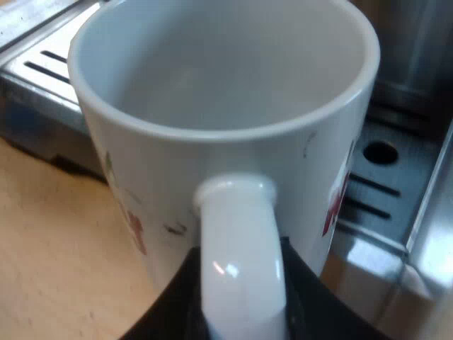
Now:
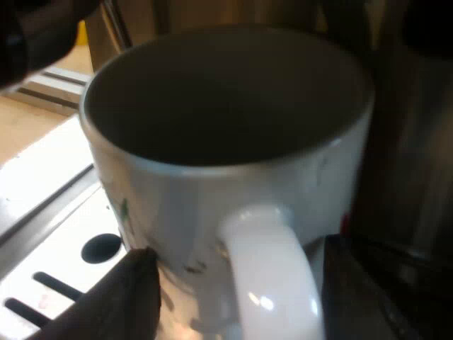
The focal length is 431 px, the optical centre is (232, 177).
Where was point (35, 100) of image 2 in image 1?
out of view
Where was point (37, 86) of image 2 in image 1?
out of view
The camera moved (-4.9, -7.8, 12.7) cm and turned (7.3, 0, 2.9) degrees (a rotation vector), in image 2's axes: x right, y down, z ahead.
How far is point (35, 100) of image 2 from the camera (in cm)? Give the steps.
Same point in image 1: out of view, so can't triangulate
Depth ≈ 42.2 cm
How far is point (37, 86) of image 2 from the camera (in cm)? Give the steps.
Same point in image 1: out of view, so can't triangulate
Depth ≈ 41.4 cm
